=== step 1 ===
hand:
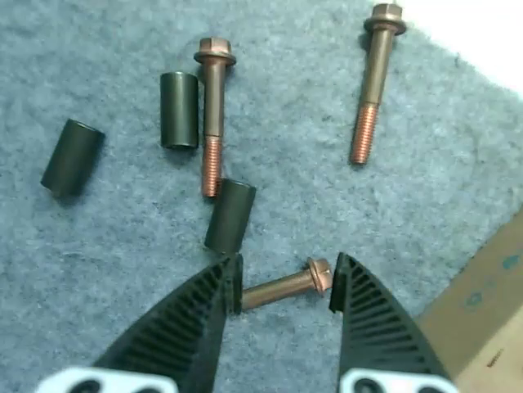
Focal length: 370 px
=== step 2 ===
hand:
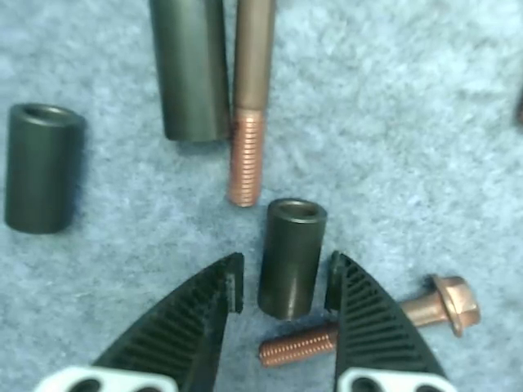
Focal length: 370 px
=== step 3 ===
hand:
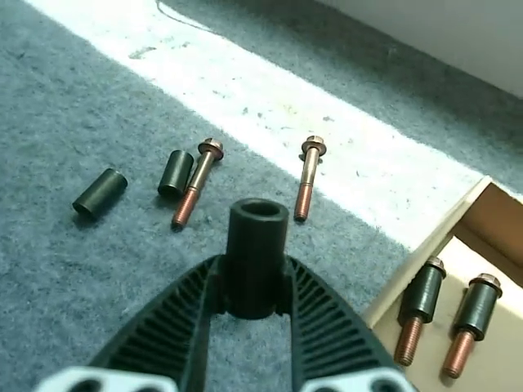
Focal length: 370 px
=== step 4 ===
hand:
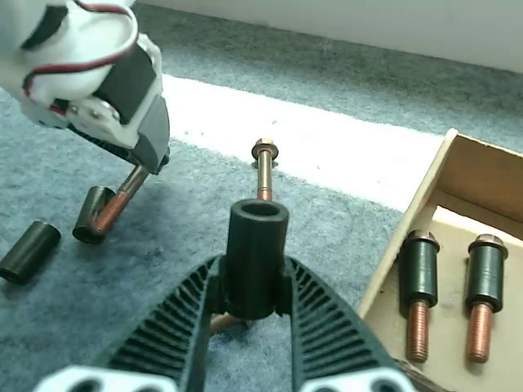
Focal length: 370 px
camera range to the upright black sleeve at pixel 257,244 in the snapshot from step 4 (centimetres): 11
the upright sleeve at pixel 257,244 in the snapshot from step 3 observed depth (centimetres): 11
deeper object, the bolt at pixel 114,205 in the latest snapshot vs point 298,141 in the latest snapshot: point 298,141 in the latest snapshot
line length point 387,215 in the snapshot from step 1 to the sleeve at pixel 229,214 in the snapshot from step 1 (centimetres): 8
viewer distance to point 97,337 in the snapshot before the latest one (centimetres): 21
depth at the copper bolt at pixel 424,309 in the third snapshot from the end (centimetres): 12
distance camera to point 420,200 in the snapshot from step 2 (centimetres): 11
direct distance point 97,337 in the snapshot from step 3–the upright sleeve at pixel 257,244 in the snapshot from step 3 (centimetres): 15
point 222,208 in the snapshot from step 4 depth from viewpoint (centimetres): 25
